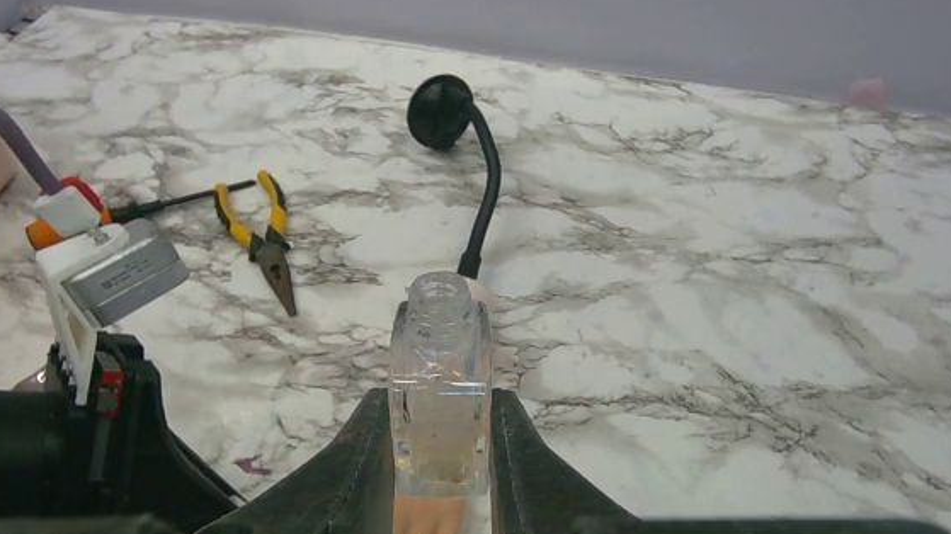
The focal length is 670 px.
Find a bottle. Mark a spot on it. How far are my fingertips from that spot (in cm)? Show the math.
Where the fingertips would meet: at (448, 406), depth ≈ 14.9 cm
Bottle: at (439, 378), depth ≈ 12.9 cm
Ahead = object depth - fingertip depth = 12.9 - 14.9 = -2.0 cm
Right of the fingertips ≈ -0.1 cm
Down from the fingertips ≈ -0.8 cm
Distance = √(ahead² + right² + down²) = √((-2.0)² + (-0.1)² + (-0.8)²) = 2.2 cm
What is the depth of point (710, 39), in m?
0.655
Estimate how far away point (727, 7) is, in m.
0.628
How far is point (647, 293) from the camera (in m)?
0.517
